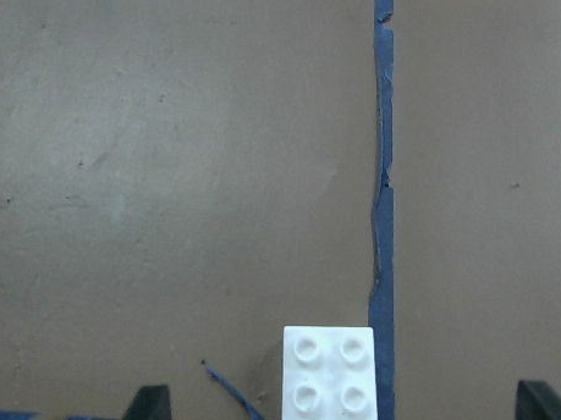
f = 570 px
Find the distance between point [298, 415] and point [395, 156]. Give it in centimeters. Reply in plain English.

approx 12.1 centimetres

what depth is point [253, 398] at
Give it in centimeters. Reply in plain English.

Its depth is about 21.1 centimetres.

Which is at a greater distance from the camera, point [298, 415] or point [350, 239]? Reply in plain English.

Looks like point [350, 239].

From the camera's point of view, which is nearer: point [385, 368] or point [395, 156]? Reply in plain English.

Point [385, 368], by the look of it.

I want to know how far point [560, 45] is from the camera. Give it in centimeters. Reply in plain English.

Somewhere near 28.0 centimetres.

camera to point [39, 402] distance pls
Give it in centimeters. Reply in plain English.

Point [39, 402] sits about 21.0 centimetres away.

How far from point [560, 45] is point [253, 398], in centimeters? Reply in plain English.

My estimate is 22.5 centimetres.

